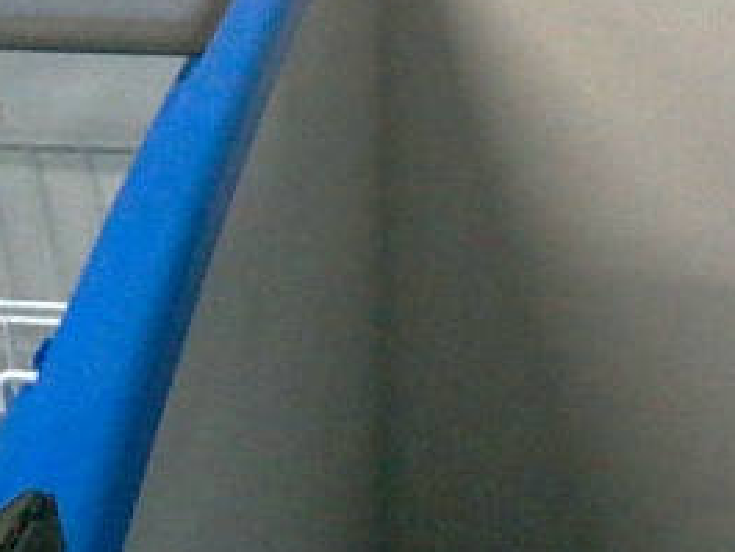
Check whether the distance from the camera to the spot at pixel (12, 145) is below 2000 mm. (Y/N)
Y
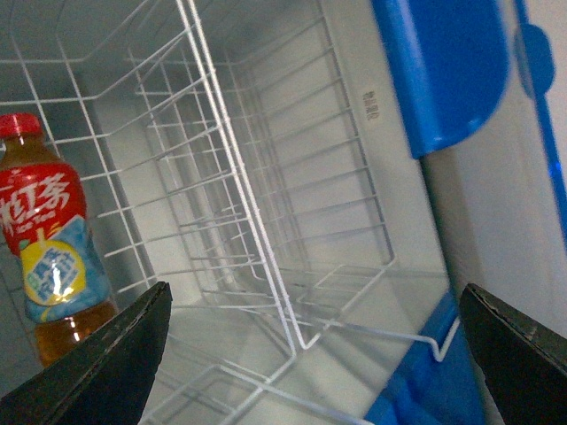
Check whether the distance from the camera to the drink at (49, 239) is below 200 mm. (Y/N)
N
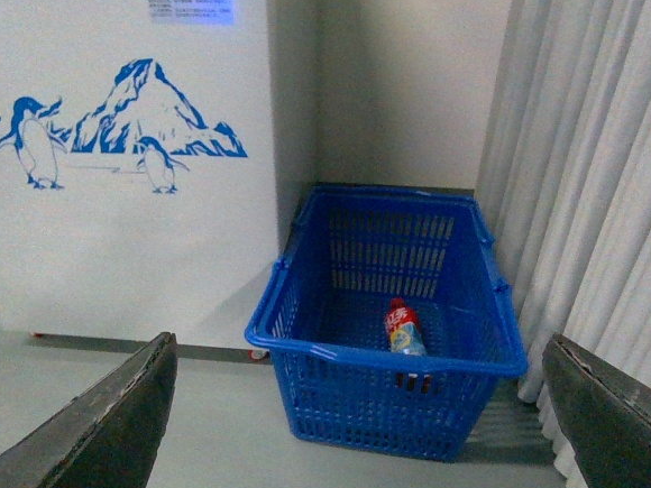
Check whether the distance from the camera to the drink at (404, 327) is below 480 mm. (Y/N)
N
